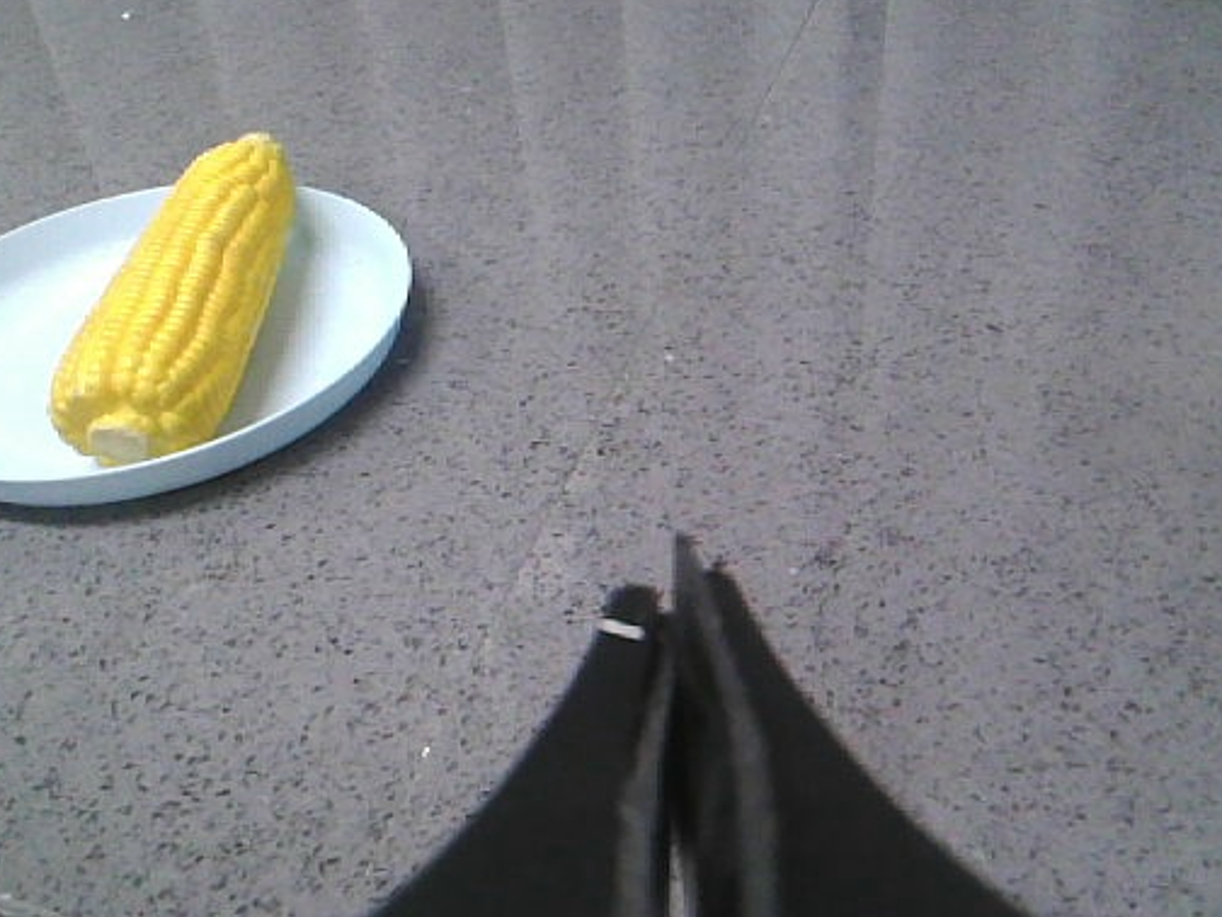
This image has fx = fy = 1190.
If the centre marker had to be moved to sit on the corn, should the marker go left or right? Answer in JSON.
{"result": "left"}
Is a small rightward camera yaw a good way to centre the corn? Answer in JSON.
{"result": "no"}
